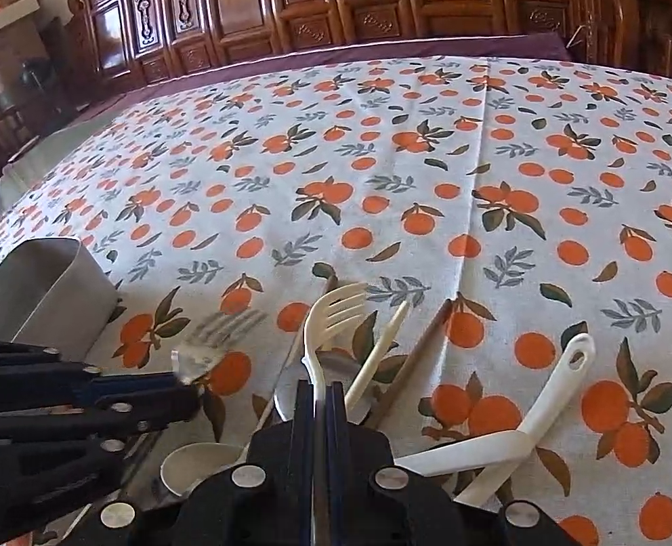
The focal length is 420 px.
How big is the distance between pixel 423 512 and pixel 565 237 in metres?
0.221

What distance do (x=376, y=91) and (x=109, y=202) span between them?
1.107ft

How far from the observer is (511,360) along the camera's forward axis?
0.185 m

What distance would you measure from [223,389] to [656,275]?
10.17 inches

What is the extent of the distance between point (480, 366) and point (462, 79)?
1.291ft

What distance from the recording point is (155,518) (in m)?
0.065

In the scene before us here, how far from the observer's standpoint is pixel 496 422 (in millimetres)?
164

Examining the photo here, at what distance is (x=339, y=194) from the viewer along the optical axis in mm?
316

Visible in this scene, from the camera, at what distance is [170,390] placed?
7.07 inches

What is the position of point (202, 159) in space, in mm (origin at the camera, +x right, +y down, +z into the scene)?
(-145, -125, 429)

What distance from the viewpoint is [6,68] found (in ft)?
4.363

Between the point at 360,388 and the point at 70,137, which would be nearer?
the point at 360,388

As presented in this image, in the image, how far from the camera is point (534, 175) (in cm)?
28.5

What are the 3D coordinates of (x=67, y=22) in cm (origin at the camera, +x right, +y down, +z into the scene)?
(-130.2, -126.9, 146.5)

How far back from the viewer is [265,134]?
43.8cm

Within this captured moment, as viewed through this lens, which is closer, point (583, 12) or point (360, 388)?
point (360, 388)

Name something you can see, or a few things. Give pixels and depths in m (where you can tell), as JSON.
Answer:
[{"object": "blurred fork", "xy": [211, 344], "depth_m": 0.231}, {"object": "container", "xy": [43, 290]}, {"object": "white plastic fork", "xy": [332, 310]}, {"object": "white slotted utensil", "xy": [553, 397], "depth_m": 0.160}]

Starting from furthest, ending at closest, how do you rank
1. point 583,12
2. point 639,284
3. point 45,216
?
1. point 583,12
2. point 45,216
3. point 639,284
